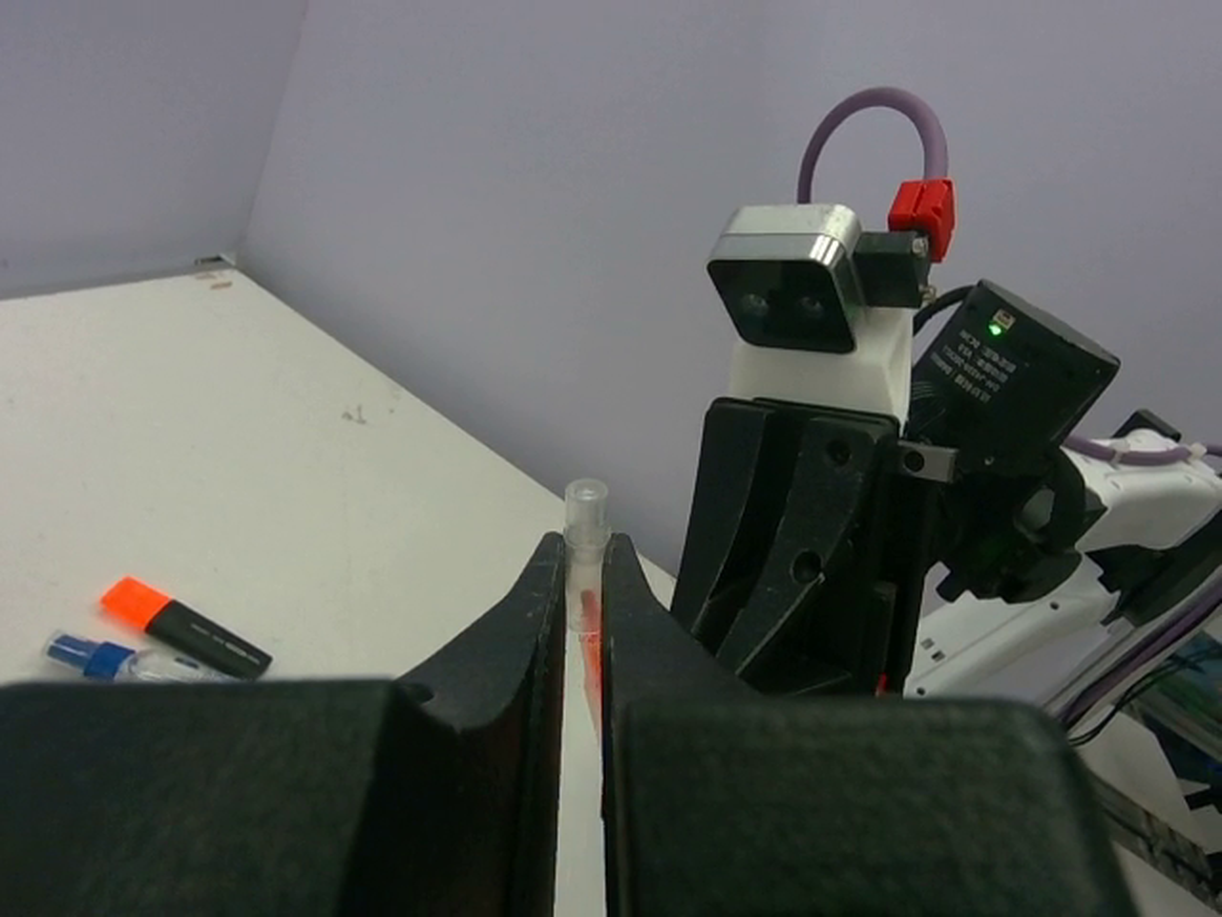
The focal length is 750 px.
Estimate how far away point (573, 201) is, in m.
0.749
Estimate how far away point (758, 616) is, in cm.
20.2
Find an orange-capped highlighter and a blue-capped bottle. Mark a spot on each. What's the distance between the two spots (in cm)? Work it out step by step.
Orange-capped highlighter: at (134, 602), depth ≈ 45.8 cm
Blue-capped bottle: at (100, 660), depth ≈ 41.1 cm
Difference in the image plane ≈ 2.6 cm
Depth difference = 45.8 − 41.1 = 4.7 cm
Distance = √(difference in the image plane² + depth difference²) = √(2.6² + 4.7²) = 5.4 cm
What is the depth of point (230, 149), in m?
0.793
